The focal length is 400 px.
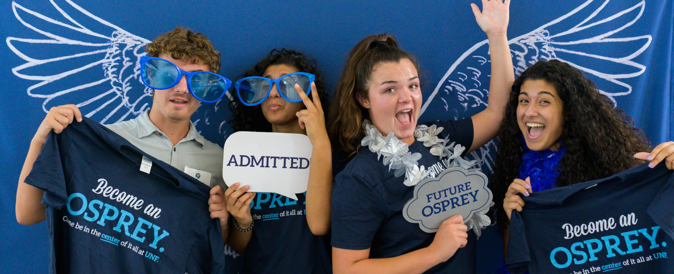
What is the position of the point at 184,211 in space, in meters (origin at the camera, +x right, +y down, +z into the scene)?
(-0.62, 0.30, 1.64)

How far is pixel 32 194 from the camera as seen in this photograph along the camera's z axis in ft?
5.21

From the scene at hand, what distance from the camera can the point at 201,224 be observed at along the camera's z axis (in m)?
1.66

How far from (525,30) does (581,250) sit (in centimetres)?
122

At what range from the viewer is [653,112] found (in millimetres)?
2186

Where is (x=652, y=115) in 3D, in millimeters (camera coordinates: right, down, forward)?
(1712, -118, 2186)

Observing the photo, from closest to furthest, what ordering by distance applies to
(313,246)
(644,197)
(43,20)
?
(644,197) → (313,246) → (43,20)

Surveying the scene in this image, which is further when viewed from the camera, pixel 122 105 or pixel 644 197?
pixel 122 105

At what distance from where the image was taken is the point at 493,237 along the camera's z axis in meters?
2.24

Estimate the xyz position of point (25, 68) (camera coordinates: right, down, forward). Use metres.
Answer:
(-1.63, -0.36, 2.10)

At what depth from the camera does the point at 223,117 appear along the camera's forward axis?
2.22 metres

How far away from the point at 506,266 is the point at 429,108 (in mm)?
927

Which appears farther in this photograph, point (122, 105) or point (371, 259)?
point (122, 105)

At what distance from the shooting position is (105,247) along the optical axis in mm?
1553

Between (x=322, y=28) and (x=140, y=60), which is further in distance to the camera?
(x=322, y=28)

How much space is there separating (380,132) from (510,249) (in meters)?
0.68

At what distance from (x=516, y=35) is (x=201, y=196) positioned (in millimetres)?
1821

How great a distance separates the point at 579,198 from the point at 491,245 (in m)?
0.78

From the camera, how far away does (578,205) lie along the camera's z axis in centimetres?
155

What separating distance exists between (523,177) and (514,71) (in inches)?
28.3

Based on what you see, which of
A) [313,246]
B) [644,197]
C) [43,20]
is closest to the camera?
[644,197]

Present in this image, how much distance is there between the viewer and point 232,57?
85.7 inches

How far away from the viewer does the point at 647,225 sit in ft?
4.80
